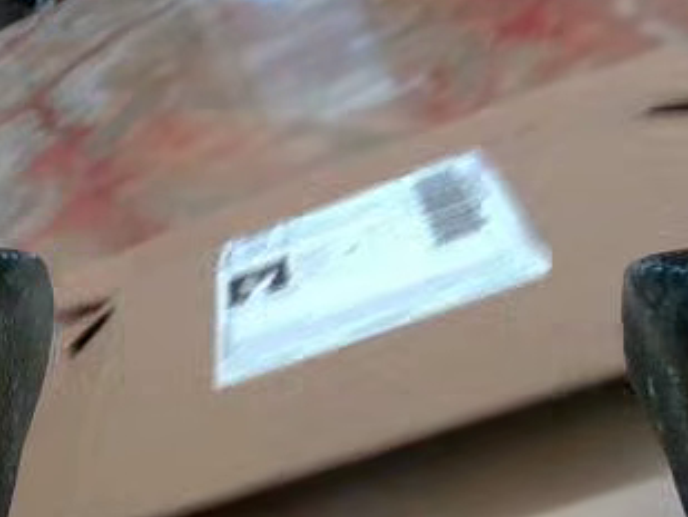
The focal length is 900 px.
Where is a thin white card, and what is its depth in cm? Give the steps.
Location: (437, 239)
Endpoints: (216, 315), (519, 210)
Span in the image = sqrt((519 - 216)**2 + (315 - 210)**2) = 321 px
Physical span ~ 10.5 cm
Depth = focal length * physical span / span in the image = 900 * 10.5 / 321 = 29.4 cm
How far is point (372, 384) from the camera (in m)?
0.243
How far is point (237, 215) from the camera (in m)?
0.371
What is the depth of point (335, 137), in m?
0.412
